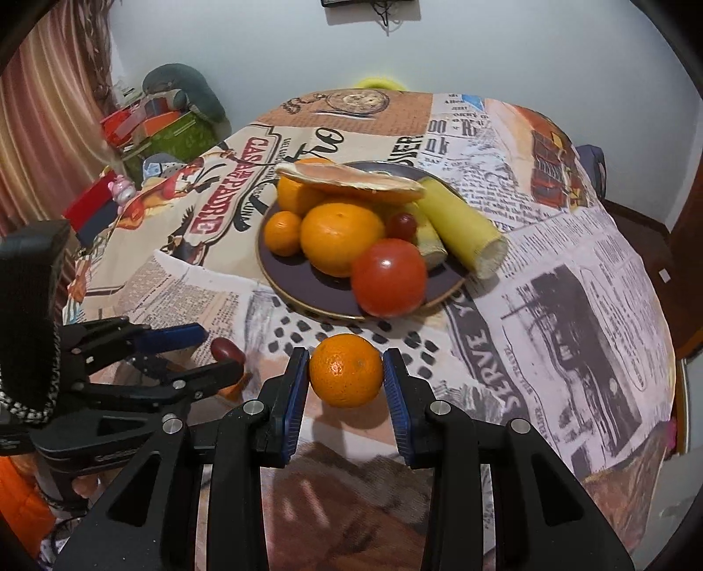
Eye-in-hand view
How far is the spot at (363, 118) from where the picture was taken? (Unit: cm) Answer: About 43 cm.
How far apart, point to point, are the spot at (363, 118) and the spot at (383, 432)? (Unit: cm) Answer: About 50 cm.
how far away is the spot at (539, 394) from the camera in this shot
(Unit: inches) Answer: About 6 in.
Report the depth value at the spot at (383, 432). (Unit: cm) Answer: About 15 cm.
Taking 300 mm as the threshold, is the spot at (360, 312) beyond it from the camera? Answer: No.
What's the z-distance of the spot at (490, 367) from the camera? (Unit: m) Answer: About 0.16 m.
